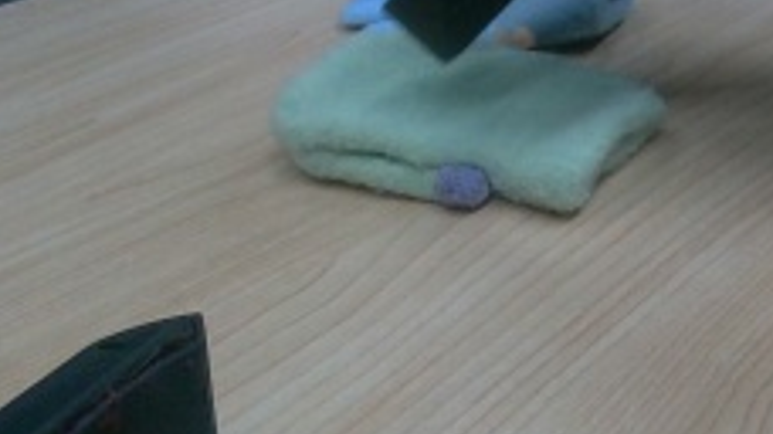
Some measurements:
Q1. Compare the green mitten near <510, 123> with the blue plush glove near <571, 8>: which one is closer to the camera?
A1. the green mitten

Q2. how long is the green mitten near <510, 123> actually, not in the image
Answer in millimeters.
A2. 109 millimeters

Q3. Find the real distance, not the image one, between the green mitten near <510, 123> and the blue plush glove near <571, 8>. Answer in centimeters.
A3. 9.6 centimeters

